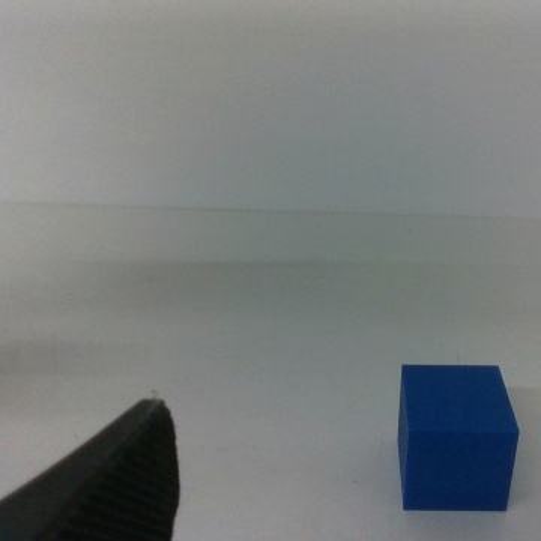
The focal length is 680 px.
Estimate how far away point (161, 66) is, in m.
0.589
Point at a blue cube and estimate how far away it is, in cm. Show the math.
Position in the image: (457, 418)
Opposite edges: (459, 365), (459, 510)
Size in the image = 510 - 365 = 145 px
Physical size ≈ 6.8 cm
Distance from the camera = focal length × physical size / size in the image = 680 × 6.8 / 145 = 31.9 cm
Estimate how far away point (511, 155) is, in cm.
61.3
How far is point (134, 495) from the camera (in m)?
0.098
